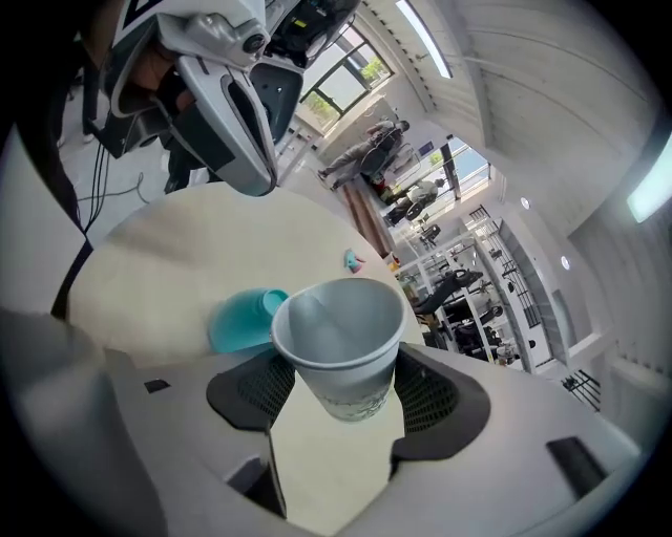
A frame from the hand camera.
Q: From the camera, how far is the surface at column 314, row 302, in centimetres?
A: The camera is 9.8 centimetres from the surface at column 314, row 302.
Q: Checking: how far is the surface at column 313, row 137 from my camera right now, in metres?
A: About 1.272 metres.
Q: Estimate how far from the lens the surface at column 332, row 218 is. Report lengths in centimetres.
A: Approximately 55.6 centimetres.
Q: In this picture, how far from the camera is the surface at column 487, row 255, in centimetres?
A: The surface at column 487, row 255 sits about 143.2 centimetres away.
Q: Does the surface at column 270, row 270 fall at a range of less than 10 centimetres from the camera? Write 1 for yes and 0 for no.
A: 0
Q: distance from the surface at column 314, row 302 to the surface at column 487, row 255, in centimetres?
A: ~213.7 centimetres
